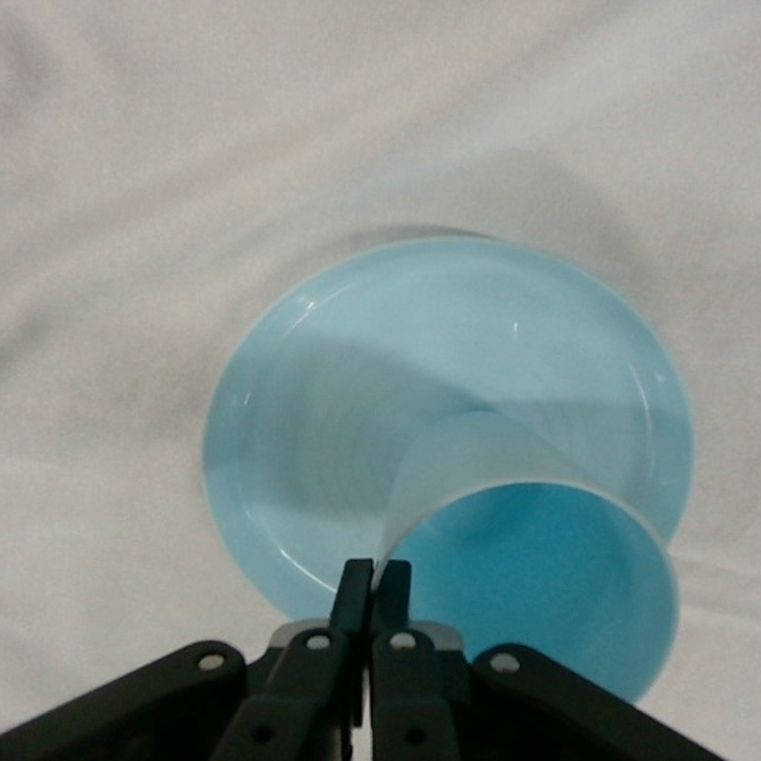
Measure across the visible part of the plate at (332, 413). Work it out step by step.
True span ≈ 18.8 cm
Edges: (204, 461), (670, 362)
Span in pixels = √((670 - 204)² + (461 - 362)²) = 476 px
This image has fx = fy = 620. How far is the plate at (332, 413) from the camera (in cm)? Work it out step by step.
Depth = focal length × true span / span in pixels = 620 × 18.8 / 476 = 24.5 cm
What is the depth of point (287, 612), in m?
0.28
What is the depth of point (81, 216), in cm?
21.5
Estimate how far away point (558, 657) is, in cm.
18.2
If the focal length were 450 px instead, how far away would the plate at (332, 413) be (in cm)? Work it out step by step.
Depth = focal length × true span / span in pixels = 450 × 18.8 / 476 = 17.8 cm
